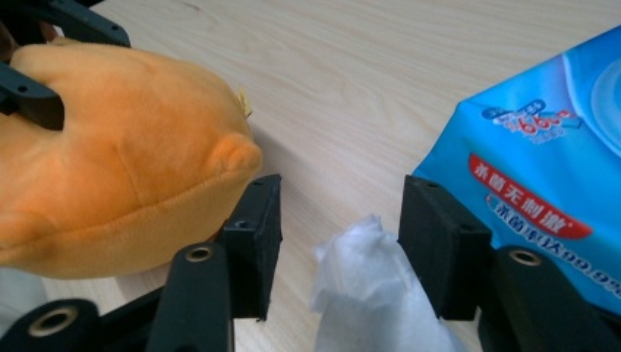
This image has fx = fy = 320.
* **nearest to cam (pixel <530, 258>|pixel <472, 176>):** Pixel <530, 258>.
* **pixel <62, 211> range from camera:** 12.0cm.
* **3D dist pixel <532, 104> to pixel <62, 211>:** 20.3cm.
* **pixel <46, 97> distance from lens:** 12.3cm.
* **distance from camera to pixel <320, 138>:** 23.1cm.
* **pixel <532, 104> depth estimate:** 14.5cm.
